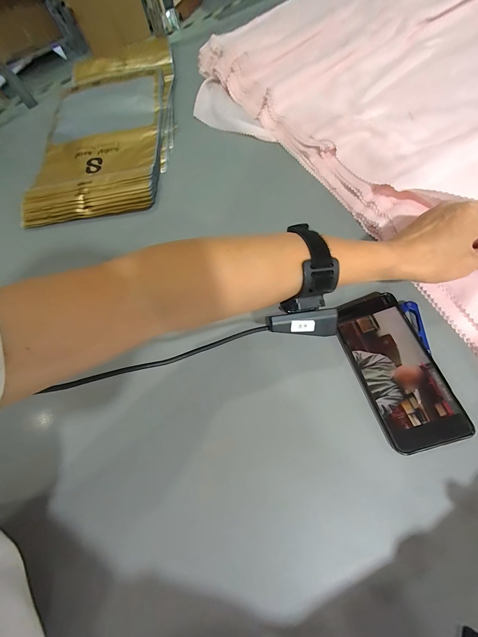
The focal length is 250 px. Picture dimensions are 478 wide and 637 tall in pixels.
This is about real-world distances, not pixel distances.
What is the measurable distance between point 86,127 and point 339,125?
1.644 feet

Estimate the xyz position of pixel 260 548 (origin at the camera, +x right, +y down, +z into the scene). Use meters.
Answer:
(0.021, 0.229, 0.253)

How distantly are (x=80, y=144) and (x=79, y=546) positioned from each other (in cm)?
62.2

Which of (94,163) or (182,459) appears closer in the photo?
(182,459)

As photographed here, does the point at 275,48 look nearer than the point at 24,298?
No

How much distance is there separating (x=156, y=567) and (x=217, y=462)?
0.107 meters

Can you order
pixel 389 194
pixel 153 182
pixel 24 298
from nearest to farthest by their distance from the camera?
pixel 24 298, pixel 389 194, pixel 153 182

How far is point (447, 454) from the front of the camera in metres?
0.252

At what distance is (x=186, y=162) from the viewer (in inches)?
19.49

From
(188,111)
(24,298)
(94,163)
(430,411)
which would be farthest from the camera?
(188,111)

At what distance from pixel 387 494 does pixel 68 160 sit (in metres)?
0.717

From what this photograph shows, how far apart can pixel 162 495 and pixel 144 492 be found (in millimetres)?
21

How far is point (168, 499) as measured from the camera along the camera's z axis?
0.901 feet

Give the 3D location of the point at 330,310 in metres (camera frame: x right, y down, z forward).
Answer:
(0.092, -0.008, 0.255)

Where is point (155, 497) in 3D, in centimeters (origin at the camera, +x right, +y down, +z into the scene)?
(-9.0, 19.4, 27.5)

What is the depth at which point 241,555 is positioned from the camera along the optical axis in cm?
25.2

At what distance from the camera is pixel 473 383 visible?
274 mm

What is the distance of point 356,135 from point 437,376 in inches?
14.55

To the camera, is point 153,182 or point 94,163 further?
point 94,163

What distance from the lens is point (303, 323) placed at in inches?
9.99

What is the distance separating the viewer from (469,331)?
289 mm

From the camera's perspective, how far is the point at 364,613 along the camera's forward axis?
21.8 cm

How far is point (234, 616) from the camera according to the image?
23.3cm
